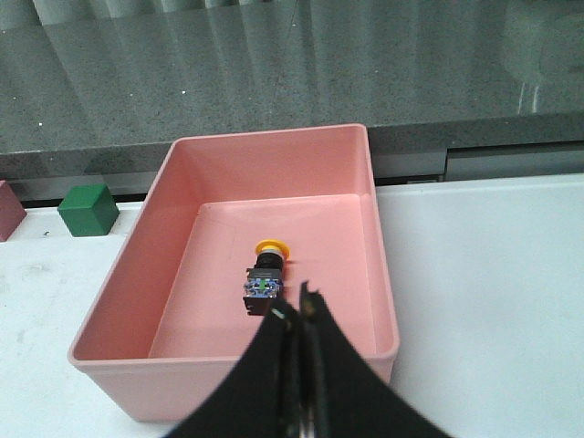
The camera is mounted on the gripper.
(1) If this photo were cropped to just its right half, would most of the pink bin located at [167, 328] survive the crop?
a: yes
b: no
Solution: b
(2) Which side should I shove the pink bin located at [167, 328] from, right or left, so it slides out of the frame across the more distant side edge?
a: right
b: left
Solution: b
